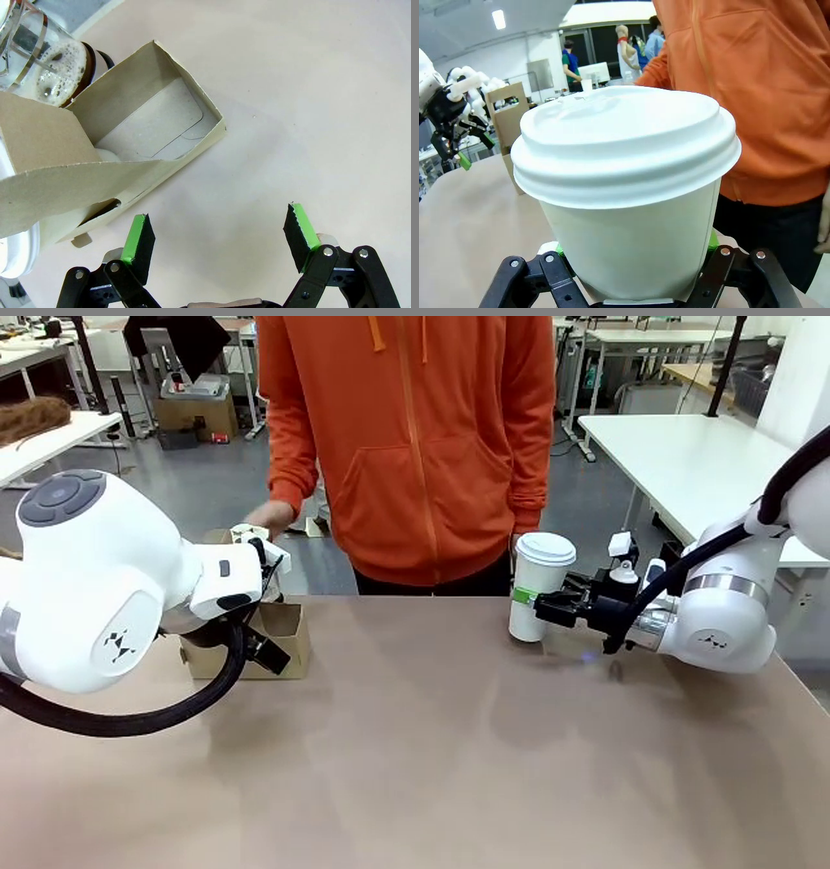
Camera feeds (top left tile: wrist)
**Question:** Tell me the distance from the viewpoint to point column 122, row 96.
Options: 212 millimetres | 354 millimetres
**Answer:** 212 millimetres

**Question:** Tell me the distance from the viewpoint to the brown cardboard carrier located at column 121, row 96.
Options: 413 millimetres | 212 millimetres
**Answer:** 212 millimetres

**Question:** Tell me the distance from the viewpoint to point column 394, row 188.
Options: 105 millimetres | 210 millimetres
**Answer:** 210 millimetres

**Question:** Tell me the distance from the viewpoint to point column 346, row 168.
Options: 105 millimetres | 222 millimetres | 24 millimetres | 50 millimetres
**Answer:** 222 millimetres

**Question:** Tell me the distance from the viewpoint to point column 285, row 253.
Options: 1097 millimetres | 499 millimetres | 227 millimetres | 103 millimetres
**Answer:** 227 millimetres

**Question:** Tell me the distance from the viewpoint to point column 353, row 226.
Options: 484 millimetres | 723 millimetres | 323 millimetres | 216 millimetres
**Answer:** 216 millimetres

